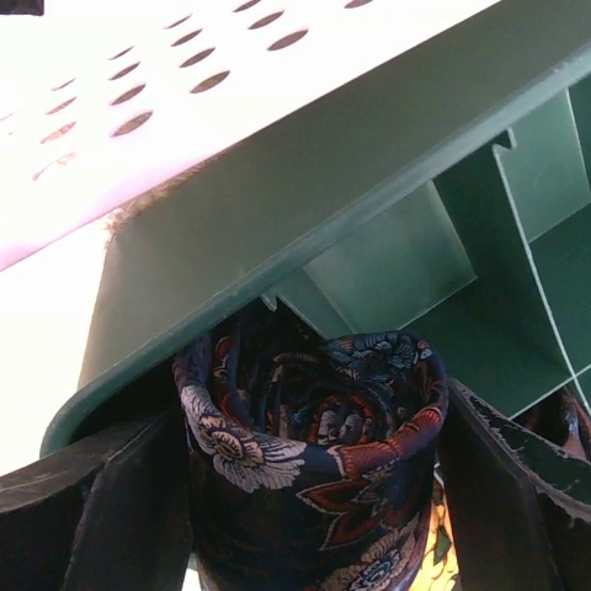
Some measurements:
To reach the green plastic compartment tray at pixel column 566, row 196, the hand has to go right.
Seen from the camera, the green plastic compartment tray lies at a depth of 8.5 inches.
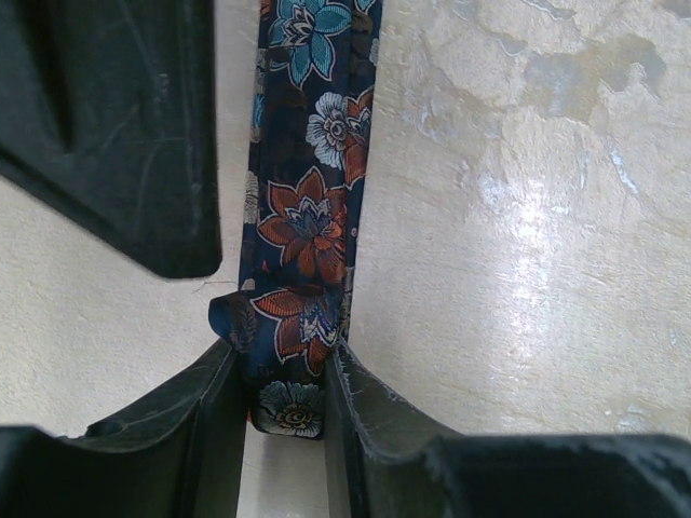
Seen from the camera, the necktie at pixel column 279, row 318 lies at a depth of 4.7 inches.
